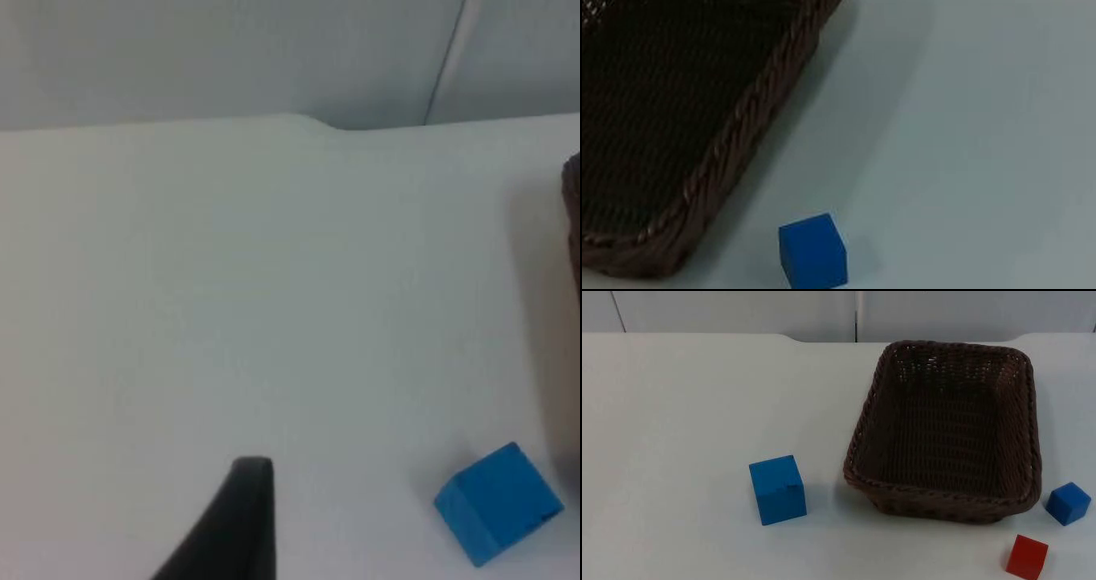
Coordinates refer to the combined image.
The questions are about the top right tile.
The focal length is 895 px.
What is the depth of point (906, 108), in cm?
57.3
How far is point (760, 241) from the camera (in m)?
0.507
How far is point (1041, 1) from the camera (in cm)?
63.8
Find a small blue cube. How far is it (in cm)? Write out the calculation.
Position in the image: (815, 255)
Endpoints: (781, 265), (844, 245)
Size in the image = √((844 − 781)² + (265 − 245)²) = 66 px
True size ≈ 3.7 cm
Distance = focal length × true size / size in the image = 895 × 3.7 / 66 = 50.2 cm
